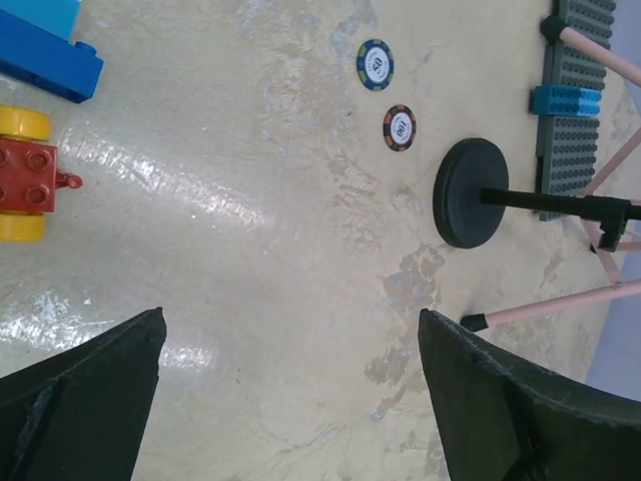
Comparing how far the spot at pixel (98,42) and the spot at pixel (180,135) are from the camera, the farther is the spot at pixel (180,135).
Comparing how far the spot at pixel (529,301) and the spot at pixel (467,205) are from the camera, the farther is the spot at pixel (529,301).
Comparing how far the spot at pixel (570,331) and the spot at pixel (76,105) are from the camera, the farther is the spot at pixel (570,331).
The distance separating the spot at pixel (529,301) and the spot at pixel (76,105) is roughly 22.9 inches.
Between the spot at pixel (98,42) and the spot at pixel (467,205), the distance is 13.5 inches.
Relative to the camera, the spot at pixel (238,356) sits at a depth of 12.5 inches.
